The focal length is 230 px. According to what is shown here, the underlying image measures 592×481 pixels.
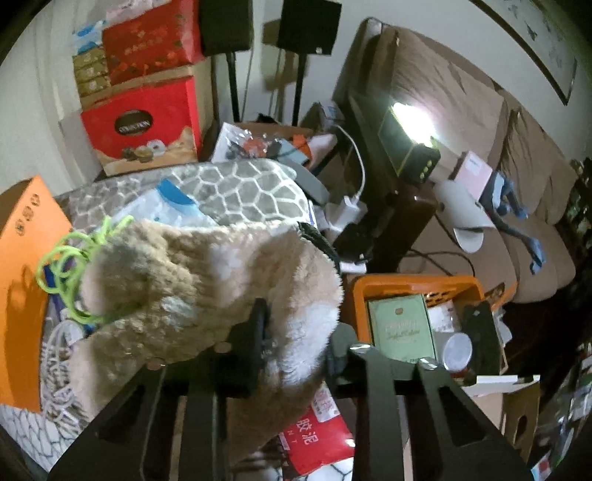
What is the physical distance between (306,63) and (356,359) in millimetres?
1012

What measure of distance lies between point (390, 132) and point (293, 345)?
17.00 inches

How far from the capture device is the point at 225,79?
0.72 metres

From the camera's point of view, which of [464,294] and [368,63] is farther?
[368,63]

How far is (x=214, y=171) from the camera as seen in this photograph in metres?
0.27

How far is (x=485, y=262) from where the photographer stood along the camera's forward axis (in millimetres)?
468

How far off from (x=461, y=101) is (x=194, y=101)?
0.84 meters

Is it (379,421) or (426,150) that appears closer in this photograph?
(379,421)

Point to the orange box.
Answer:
(22,278)

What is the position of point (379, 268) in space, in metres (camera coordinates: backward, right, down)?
(-0.435, 0.179, 0.048)

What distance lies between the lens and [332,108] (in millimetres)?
760

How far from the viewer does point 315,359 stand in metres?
0.08

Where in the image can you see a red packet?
[318,437]

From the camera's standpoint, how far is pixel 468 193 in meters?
0.50

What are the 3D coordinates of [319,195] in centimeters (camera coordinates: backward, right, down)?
(-52.3, 6.9, -11.7)

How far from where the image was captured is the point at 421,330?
0.759ft

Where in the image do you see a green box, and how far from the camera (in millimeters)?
(402, 326), 240 millimeters

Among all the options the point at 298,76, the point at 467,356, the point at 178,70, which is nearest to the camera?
the point at 467,356

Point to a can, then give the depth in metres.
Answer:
[457,350], 0.207 metres

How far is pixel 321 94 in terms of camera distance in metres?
0.85

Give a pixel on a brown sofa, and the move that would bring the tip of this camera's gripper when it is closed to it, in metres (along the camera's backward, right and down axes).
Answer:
[463,111], offset (-0.381, 0.593, -0.496)

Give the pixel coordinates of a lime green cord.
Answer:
(74, 266)

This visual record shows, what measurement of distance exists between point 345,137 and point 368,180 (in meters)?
0.29
